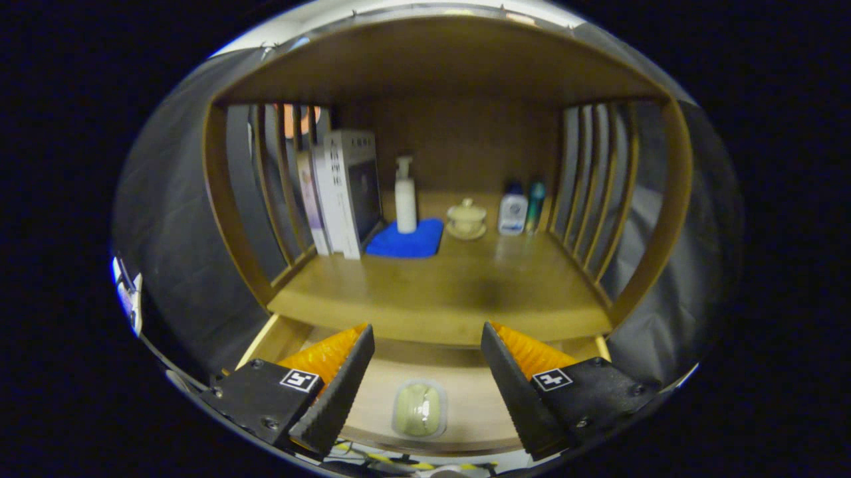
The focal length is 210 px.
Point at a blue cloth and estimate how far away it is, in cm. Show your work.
Location: (407, 239)
Endpoints: (373, 238), (440, 238)
Size in pixels = 440 - 373 = 67 px
Actual size: about 13.3 cm
Distance from the camera = focal length * actual size / size in pixels = 210 * 13.3 / 67 = 41.7 cm
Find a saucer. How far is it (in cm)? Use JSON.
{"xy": [467, 236], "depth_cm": 44.3}
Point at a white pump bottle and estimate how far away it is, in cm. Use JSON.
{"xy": [405, 195], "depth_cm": 44.4}
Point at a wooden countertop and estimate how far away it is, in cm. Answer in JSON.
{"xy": [439, 291], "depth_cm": 30.9}
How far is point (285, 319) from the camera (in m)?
0.27
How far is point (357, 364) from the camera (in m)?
0.10
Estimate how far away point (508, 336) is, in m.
0.12
